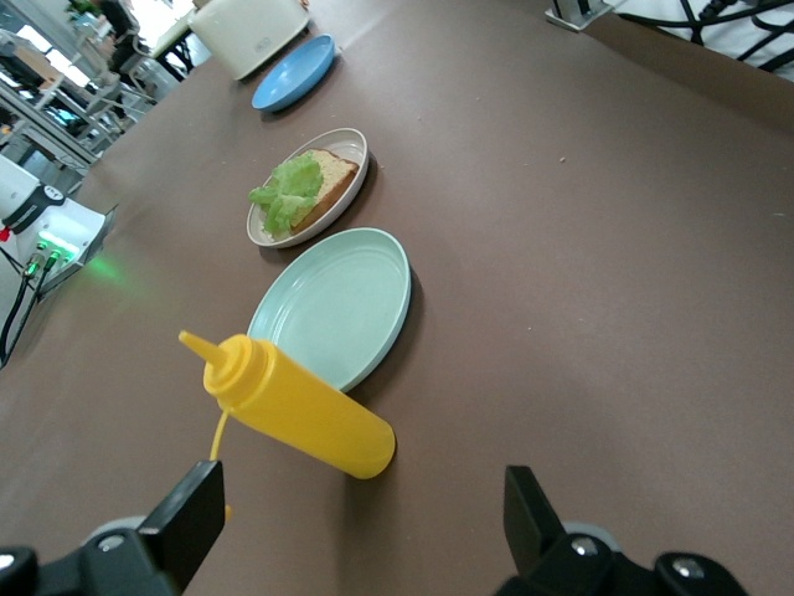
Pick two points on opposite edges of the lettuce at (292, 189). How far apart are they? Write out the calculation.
Physical size ≈ 9.1 cm
Edges: (266, 214), (319, 165)
Apparent size = √((319 − 266)² + (214 − 165)²) = 72 px
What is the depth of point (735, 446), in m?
0.25
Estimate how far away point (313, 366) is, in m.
0.45
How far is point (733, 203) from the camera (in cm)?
32.2
